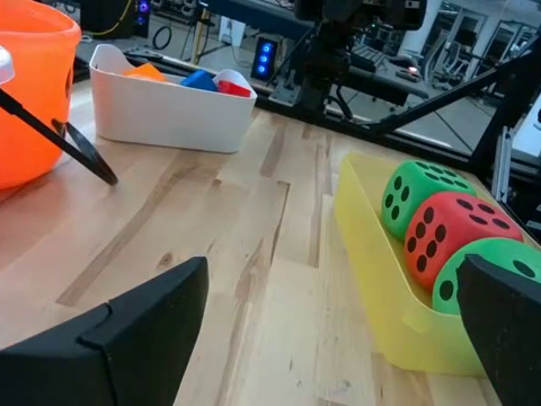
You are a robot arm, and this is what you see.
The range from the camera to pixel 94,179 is 37.6 centimeters.
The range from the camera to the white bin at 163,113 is 44.9 centimeters.
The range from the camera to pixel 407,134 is 76.2 centimeters.
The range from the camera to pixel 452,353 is 24.7 centimeters.
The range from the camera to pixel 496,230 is 30.6 centimeters.
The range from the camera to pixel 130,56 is 72.5 centimeters.
